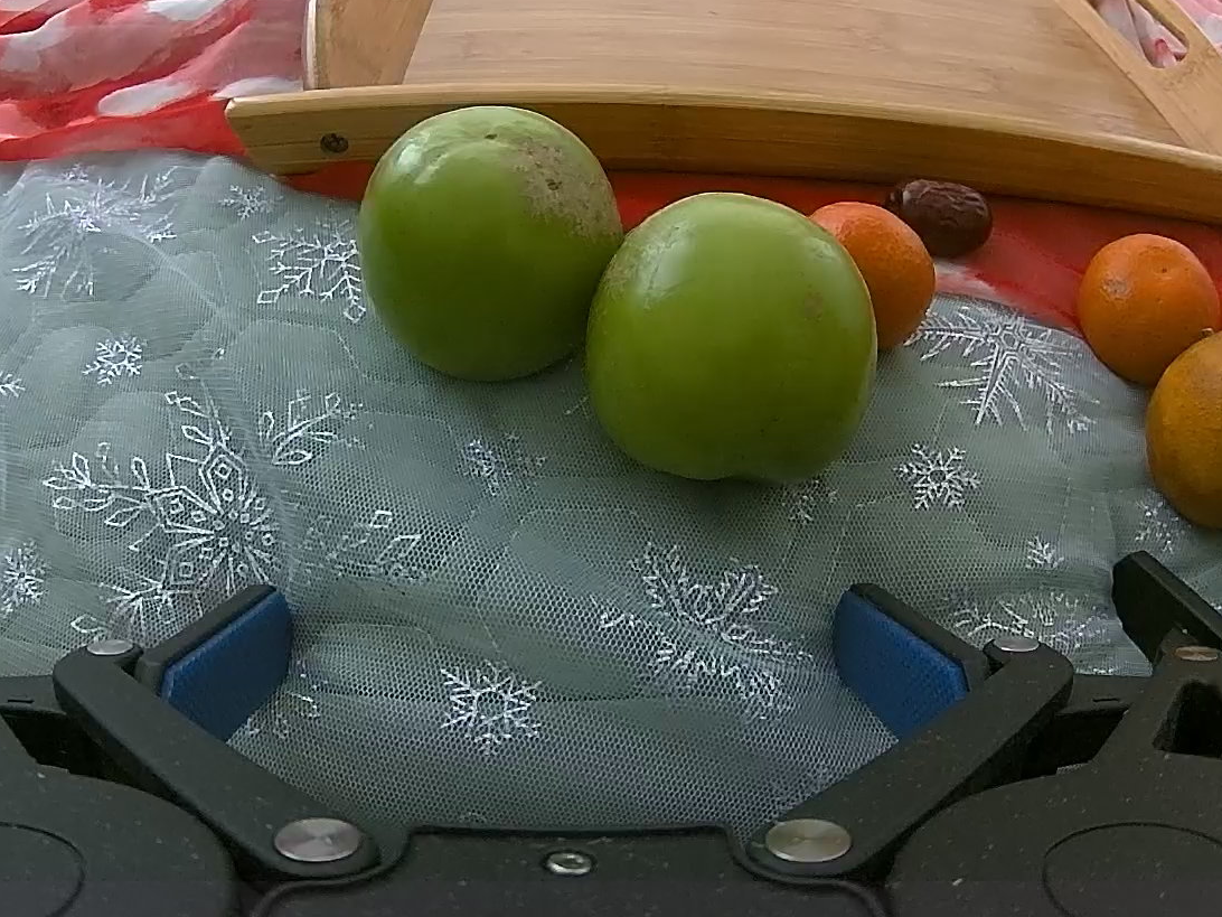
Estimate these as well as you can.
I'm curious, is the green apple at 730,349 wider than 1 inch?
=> yes
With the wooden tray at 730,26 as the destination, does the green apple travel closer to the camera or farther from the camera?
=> farther
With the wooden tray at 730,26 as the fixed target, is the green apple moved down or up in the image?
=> up
